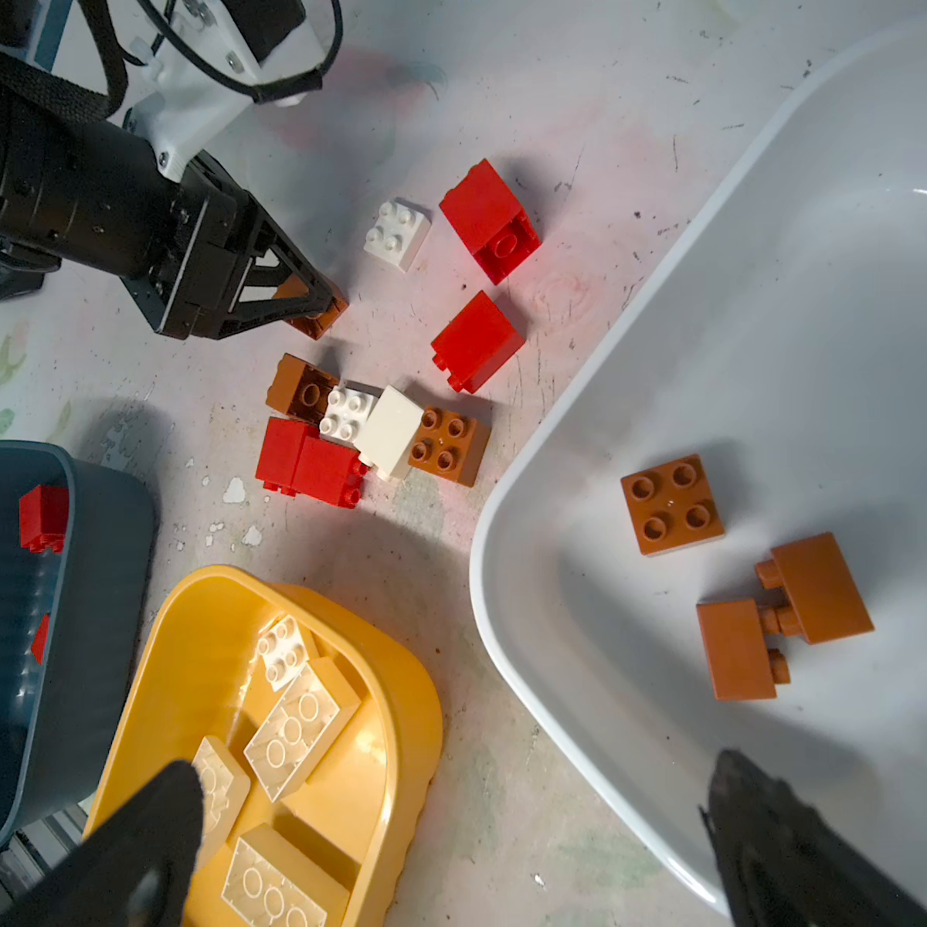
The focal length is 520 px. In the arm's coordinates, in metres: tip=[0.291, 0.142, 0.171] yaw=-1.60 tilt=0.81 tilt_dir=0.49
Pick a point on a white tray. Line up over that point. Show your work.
White tray: at (895, 280)
Where the gripper would land: (604, 675)
Gap right in the picture: about 0.122 m
Gap up in the picture: about 0.145 m
Picture right, in the arm's axes = (cos(yaw), sin(yaw)) = (cos(-1.60), sin(-1.60)) = (-0.029, -1.000)
Picture up, in the arm's axes = (-sin(yaw), cos(yaw)) = (1.000, -0.029)
Move = gap right * picture right + gap up * picture up = 0.122 * (-0.029, -1.000) + 0.145 * (1.000, -0.029) = (0.141, -0.126) m
Goal = tip + move = (0.291, 0.142) + (0.141, -0.126) = (0.432, 0.016) m
Distance to move = sqrt(0.141^2 + (-0.126)^2) = 0.189 m
Lined up before the move (within 0.02 m)? 0.189 >= 0.02, so no
